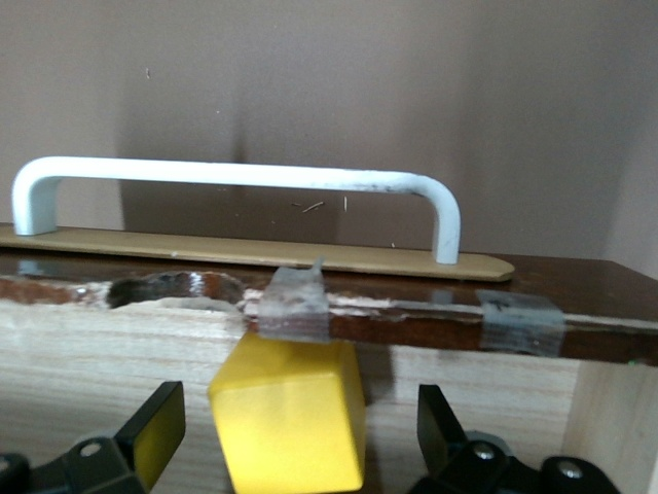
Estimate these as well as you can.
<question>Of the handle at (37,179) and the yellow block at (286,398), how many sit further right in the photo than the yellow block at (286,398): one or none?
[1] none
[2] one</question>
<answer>1</answer>
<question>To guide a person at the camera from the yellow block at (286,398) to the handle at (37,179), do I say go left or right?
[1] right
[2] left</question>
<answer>2</answer>
